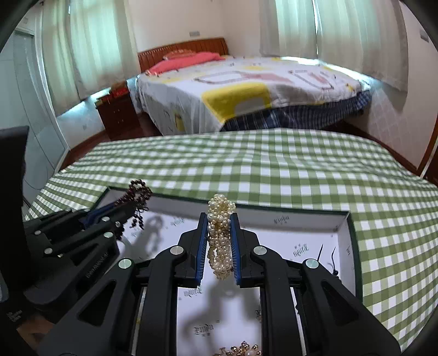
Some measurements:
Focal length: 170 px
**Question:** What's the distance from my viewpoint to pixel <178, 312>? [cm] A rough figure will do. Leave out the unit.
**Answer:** 12

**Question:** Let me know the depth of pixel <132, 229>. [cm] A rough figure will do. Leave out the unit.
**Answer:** 20

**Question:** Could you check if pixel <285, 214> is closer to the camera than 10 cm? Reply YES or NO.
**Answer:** NO

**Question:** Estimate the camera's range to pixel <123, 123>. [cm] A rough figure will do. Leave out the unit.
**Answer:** 176

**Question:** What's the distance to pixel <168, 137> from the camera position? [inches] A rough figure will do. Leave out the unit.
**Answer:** 17

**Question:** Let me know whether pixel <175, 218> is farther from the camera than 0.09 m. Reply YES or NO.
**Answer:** YES

